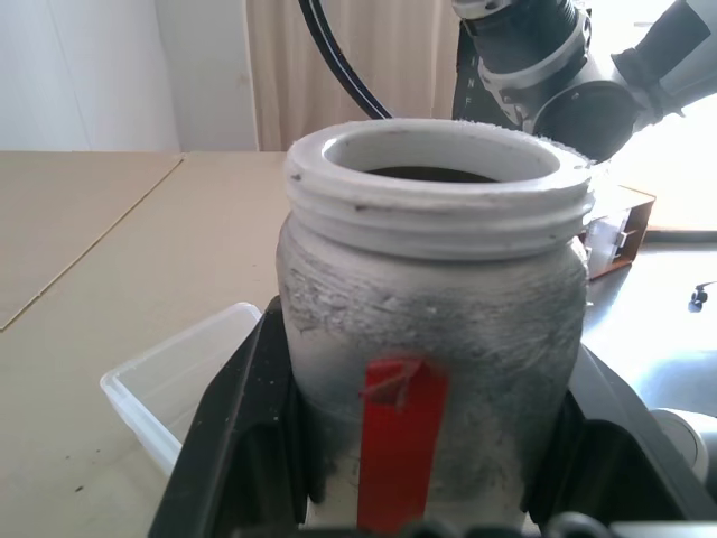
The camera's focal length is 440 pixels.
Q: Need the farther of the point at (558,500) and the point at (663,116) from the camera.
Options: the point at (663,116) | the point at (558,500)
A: the point at (663,116)
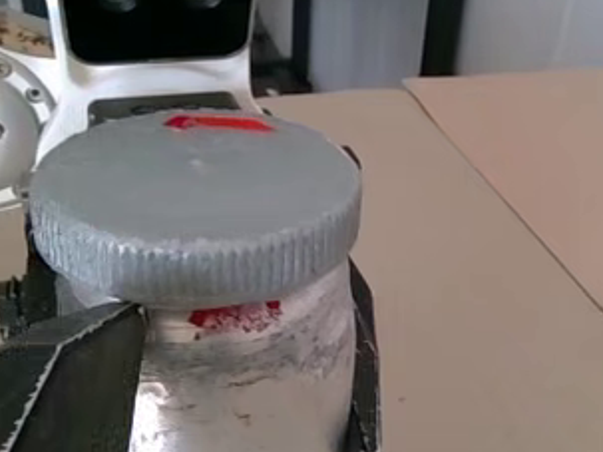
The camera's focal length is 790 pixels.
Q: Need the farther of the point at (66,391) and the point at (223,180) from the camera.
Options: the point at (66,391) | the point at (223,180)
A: the point at (223,180)
